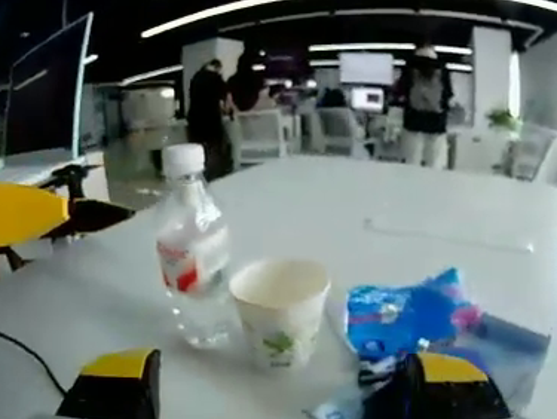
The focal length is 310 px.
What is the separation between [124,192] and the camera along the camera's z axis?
11.431ft

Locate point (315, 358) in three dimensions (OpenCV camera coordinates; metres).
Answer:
(0.032, 0.128, 0.247)

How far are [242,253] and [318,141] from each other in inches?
112.81

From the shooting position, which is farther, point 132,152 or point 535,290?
point 132,152

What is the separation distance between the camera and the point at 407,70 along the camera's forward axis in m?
2.40

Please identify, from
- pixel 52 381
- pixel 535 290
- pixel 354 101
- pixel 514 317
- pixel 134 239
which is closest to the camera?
pixel 52 381

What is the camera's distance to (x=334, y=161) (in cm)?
108.4

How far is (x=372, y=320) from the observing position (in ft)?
0.86

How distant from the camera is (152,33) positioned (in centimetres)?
432.9

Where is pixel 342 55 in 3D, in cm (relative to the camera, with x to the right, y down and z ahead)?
(70.7, -170.9, 315.6)

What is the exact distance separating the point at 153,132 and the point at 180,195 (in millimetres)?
4419

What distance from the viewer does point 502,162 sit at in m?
2.53

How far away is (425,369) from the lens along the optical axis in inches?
3.25

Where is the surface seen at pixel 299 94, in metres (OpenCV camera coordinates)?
(0.236, -1.306, 3.405)

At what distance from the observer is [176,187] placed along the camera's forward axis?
0.742 feet

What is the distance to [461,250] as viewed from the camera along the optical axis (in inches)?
16.41

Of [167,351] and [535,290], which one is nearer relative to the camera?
[167,351]

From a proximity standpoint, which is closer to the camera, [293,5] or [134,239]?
[134,239]

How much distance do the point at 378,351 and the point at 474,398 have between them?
183 millimetres

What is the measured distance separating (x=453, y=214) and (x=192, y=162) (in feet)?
1.76

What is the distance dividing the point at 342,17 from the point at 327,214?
16.133ft

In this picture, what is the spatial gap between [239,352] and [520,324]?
0.29 m

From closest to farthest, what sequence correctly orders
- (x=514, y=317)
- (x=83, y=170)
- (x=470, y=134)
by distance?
(x=514, y=317) < (x=83, y=170) < (x=470, y=134)
